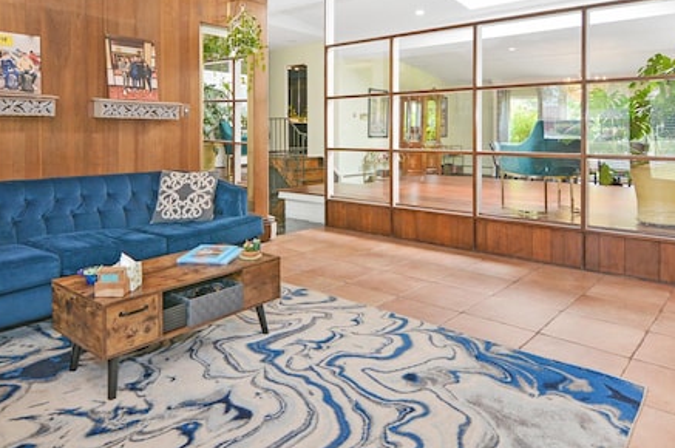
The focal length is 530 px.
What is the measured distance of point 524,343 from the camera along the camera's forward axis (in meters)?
3.09

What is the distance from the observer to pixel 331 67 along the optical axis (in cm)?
622

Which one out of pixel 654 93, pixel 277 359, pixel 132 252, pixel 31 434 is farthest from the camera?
pixel 654 93

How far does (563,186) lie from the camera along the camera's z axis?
487cm

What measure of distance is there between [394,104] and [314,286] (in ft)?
8.69

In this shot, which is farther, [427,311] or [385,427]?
[427,311]

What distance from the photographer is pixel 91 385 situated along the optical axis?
2.51 meters

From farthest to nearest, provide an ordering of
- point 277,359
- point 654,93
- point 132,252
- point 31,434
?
1. point 654,93
2. point 132,252
3. point 277,359
4. point 31,434

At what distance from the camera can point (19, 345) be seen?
298 cm

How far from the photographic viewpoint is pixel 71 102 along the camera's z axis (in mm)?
4094

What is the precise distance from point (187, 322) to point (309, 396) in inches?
28.3

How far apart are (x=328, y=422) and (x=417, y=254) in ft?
10.5

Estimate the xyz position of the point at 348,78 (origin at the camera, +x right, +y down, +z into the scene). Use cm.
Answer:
(13, -176, 624)

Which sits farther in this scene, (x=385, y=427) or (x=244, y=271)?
(x=244, y=271)

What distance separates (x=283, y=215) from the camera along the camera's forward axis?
25.0 ft

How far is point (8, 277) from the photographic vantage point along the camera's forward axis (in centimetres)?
299

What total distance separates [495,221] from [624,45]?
1916 millimetres

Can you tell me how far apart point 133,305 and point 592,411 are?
6.75 ft

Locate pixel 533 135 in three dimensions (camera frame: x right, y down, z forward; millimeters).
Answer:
(1848, -847, 4994)

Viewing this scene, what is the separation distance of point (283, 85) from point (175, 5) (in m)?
5.87

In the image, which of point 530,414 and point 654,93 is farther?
point 654,93

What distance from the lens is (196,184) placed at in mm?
4471

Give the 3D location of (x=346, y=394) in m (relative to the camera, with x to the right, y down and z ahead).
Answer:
(0.04, 0.77, 2.46)
